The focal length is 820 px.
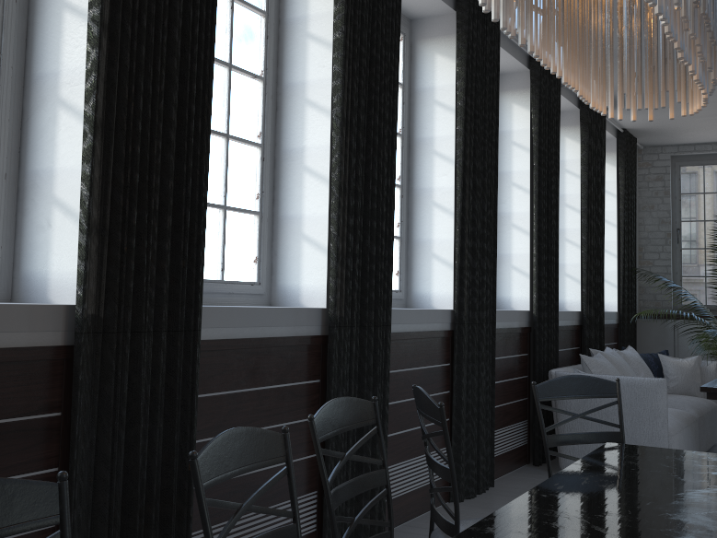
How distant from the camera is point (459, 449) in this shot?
207 inches

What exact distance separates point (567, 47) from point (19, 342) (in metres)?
1.82

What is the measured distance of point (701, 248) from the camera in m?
10.2

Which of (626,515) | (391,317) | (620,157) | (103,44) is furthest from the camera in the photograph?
(620,157)

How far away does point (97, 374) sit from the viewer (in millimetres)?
2661

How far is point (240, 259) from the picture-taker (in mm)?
3989

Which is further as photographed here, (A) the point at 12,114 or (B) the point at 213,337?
(B) the point at 213,337

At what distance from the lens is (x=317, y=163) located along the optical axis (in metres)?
4.07

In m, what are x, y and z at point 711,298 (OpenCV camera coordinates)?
(4.33, 0.36, 10.15)

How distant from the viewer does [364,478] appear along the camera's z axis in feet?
8.29

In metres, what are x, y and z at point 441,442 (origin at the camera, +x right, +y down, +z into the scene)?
(0.52, 1.08, 5.16)

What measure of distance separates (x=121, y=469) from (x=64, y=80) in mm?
1334

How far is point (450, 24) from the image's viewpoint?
17.8 feet

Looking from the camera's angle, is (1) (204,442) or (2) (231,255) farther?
(2) (231,255)

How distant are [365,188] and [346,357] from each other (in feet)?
2.89

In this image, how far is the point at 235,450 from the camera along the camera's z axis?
1.83 metres

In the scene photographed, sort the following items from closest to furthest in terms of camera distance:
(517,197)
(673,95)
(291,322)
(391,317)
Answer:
(673,95) → (291,322) → (391,317) → (517,197)

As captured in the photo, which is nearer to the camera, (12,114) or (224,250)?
(12,114)

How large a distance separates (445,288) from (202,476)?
3.81 m

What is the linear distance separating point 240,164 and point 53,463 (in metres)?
1.83

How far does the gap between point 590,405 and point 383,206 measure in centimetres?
263

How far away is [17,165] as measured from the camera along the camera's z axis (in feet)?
9.36

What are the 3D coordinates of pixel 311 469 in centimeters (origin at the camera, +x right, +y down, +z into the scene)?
(-22, 94, 389)
